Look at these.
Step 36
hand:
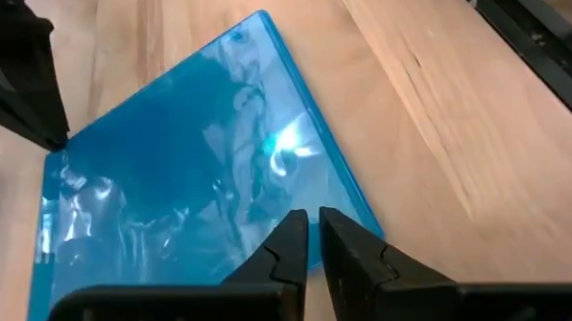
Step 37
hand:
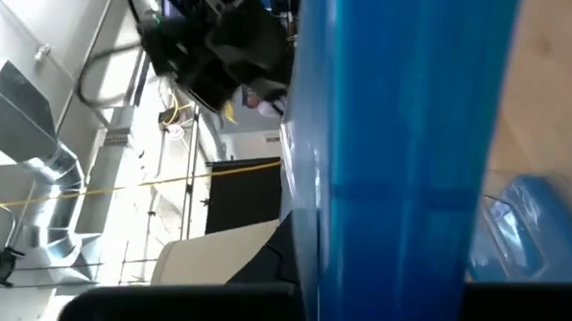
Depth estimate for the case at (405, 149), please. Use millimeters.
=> 49 millimeters.
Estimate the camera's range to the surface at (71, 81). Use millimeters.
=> 3076 millimeters.
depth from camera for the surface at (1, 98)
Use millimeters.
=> 1982 millimeters.
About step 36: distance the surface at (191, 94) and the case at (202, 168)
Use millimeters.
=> 49 millimeters.
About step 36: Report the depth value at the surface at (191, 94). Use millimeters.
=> 192 millimeters.
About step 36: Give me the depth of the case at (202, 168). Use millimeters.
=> 177 millimeters.
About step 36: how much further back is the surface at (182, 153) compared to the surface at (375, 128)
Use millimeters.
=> 63 millimeters.
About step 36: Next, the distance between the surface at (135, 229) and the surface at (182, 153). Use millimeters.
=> 51 millimeters.
